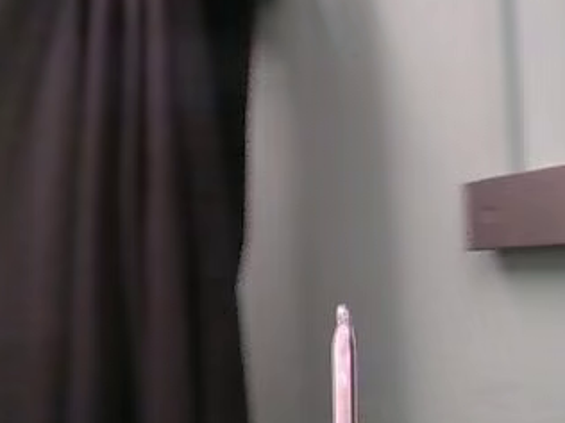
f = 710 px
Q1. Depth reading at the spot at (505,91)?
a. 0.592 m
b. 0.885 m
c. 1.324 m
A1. b

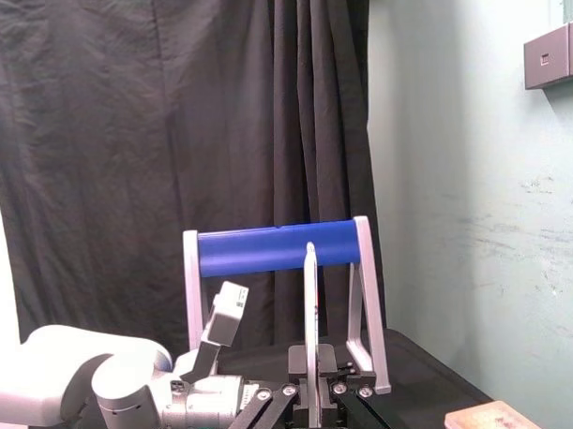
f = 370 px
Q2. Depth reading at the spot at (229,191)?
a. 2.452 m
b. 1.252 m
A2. b

